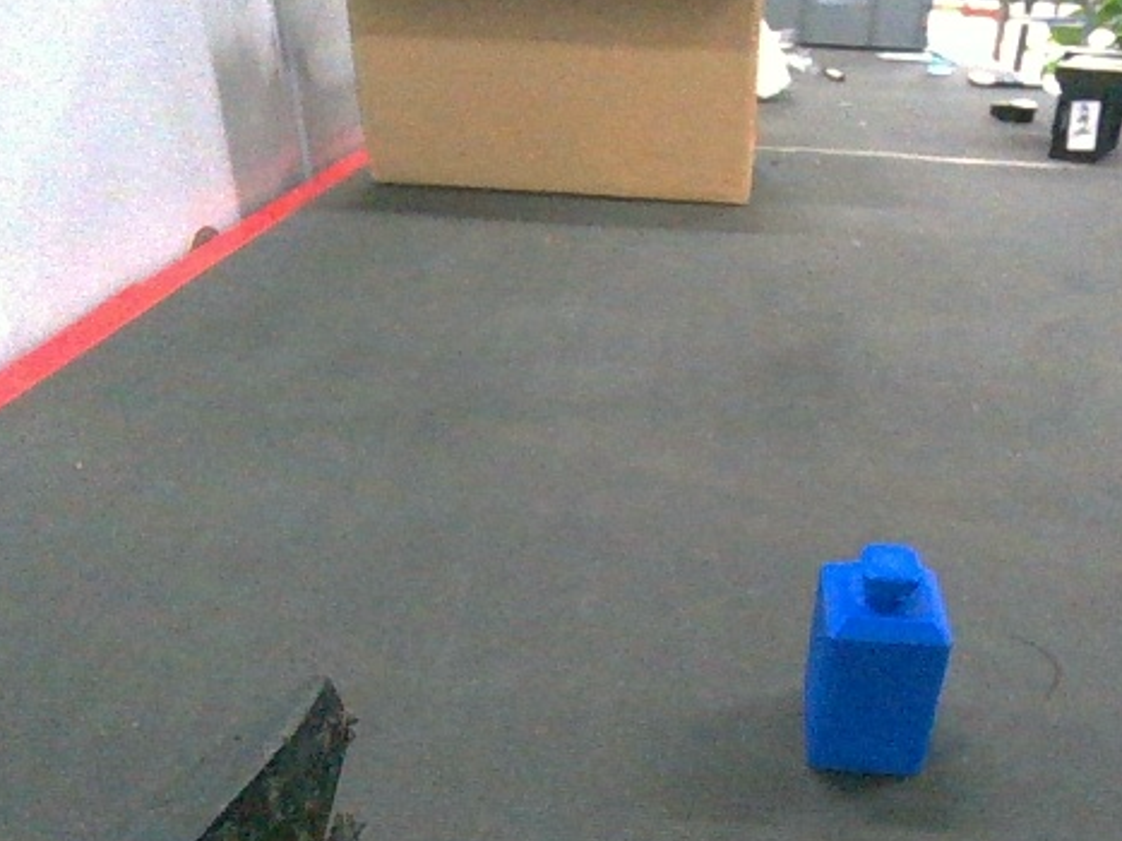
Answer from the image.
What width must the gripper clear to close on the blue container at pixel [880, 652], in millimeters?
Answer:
I'd say 49 millimeters.
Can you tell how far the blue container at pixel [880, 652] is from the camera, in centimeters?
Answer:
About 35 centimeters.
